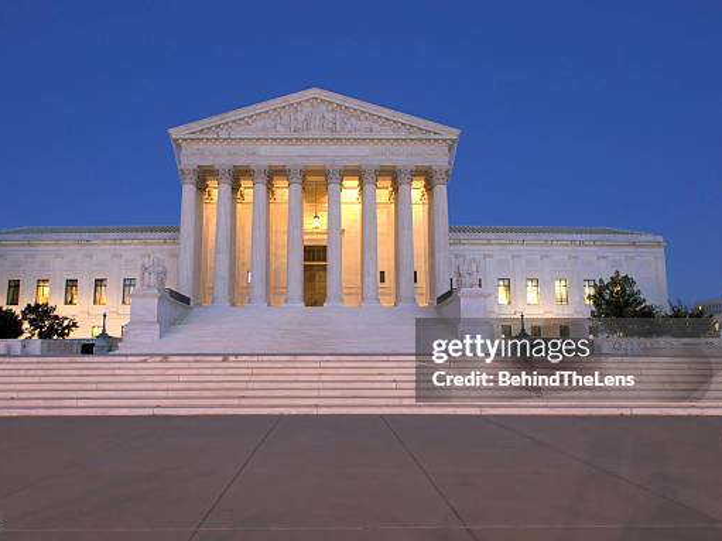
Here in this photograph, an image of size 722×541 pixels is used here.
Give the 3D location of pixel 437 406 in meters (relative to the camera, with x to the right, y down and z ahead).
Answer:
(2.16, 3.85, 17.25)

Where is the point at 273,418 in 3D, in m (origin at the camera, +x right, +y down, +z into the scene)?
(-2.28, 3.86, 15.66)

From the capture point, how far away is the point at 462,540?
5584 millimetres

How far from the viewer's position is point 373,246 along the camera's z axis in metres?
44.8

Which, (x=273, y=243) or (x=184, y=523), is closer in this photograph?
(x=184, y=523)

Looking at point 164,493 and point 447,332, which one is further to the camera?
point 447,332

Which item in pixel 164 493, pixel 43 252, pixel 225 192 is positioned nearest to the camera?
pixel 164 493

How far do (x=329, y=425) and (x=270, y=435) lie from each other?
2.07 meters

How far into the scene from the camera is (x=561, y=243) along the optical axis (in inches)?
2418

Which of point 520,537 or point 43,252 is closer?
point 520,537

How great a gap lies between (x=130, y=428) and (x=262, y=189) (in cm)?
3336

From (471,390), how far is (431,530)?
1355 cm

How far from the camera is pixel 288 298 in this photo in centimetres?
4324

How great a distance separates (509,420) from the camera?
15.5m

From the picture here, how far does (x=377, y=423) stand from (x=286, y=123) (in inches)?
1395

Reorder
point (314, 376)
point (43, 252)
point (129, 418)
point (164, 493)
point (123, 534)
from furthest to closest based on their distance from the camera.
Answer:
point (43, 252), point (314, 376), point (129, 418), point (164, 493), point (123, 534)

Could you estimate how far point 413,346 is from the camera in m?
32.5

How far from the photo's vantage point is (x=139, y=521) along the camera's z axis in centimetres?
599

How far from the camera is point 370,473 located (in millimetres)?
8481

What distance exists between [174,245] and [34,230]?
17.2 metres

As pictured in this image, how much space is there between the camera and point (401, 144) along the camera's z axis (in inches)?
1827

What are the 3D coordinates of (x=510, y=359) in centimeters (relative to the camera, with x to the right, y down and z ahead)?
(526, 313, 2147)

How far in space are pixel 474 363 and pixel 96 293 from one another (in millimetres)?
47504
